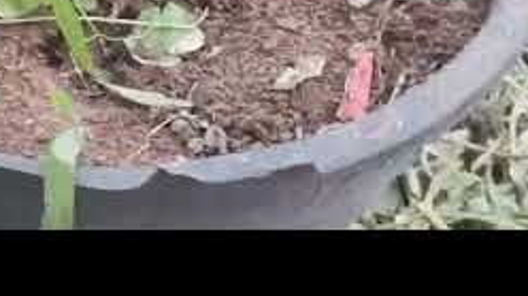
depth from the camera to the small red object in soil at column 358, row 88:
1.2 m.
